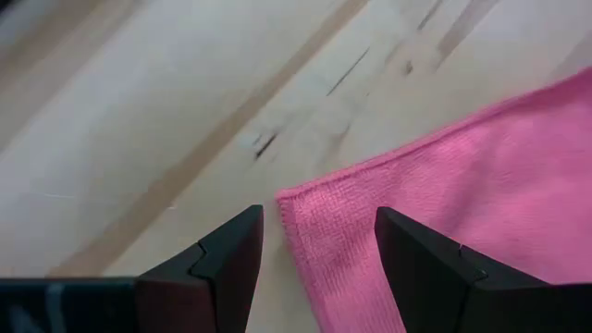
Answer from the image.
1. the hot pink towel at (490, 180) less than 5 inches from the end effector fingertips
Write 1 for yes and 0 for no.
1
